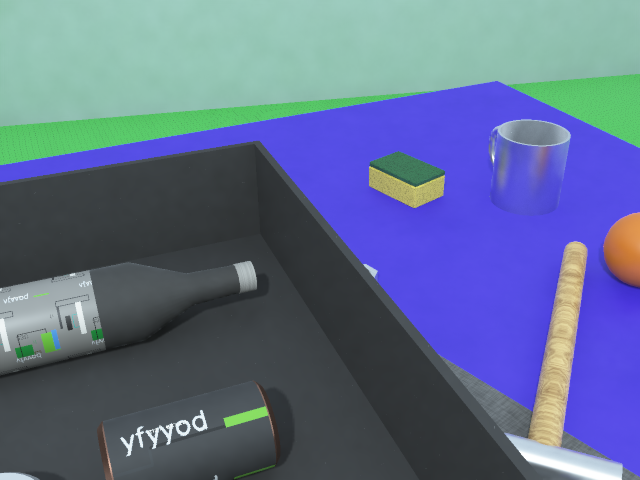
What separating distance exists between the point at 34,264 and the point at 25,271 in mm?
12

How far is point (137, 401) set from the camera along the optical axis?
0.610 m

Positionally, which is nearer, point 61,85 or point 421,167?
point 421,167

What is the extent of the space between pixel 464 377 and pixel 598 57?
11.863 ft

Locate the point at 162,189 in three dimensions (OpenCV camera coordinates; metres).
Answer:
(-0.174, -0.056, 0.780)

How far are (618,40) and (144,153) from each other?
340.1cm

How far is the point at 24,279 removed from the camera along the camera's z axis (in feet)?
2.526

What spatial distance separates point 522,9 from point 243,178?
3.175m

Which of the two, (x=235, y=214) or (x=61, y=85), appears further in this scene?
(x=61, y=85)

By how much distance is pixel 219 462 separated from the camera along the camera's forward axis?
49.8 cm

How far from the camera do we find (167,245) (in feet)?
2.674

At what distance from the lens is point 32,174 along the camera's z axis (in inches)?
40.09

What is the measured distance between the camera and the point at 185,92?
3.447 m

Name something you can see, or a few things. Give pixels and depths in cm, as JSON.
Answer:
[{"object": "mug", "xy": [528, 166], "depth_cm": 85.9}, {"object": "hammer", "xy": [557, 384], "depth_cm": 58.8}]

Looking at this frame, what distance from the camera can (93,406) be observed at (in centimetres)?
60.5

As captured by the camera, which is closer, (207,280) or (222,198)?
(207,280)

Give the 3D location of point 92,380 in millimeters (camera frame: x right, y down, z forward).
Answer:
(-204, 126, 633)

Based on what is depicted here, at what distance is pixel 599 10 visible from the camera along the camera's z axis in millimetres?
3661
